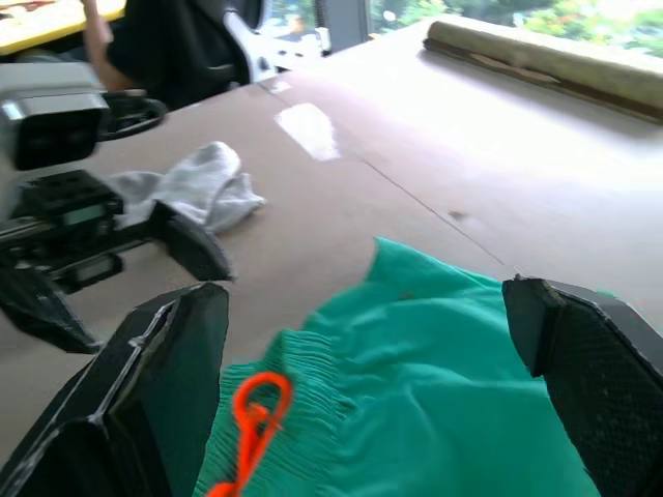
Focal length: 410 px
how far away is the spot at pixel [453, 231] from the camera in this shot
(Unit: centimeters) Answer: 30.6 cm
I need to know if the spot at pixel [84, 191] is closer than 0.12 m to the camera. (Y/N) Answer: N
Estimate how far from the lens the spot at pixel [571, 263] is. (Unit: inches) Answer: 10.3 in
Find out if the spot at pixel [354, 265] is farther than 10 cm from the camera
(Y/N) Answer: Y
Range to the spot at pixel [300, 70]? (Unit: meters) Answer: 0.612 m
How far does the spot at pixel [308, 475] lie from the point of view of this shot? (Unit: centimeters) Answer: 18.9 cm
